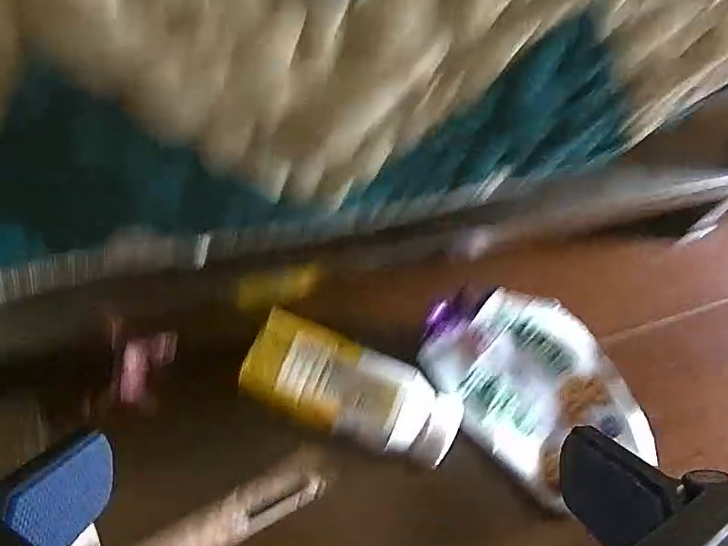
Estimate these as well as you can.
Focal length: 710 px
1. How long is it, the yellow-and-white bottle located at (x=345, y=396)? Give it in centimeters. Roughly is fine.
14cm
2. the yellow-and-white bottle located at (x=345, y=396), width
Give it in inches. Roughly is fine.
2in
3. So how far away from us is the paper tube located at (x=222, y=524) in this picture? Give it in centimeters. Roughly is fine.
41cm
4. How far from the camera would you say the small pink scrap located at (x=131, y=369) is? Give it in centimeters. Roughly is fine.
42cm
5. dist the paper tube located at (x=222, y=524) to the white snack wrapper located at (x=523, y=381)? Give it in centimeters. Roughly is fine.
21cm
